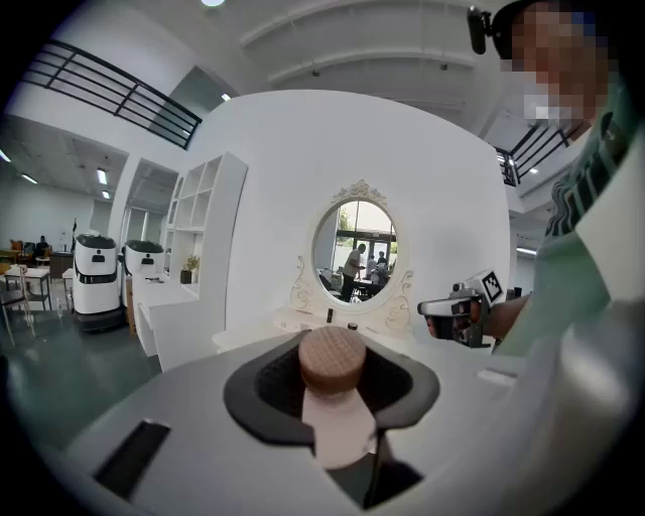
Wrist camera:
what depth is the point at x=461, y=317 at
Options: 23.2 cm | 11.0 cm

23.2 cm

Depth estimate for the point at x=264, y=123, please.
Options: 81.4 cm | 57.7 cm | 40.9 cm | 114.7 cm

114.7 cm

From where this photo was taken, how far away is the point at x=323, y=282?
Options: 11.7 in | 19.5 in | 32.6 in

32.6 in

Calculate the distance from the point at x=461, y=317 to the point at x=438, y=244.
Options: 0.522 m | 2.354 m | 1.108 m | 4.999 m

0.522 m

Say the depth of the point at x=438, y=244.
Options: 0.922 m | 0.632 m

0.632 m

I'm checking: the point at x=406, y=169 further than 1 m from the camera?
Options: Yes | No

No

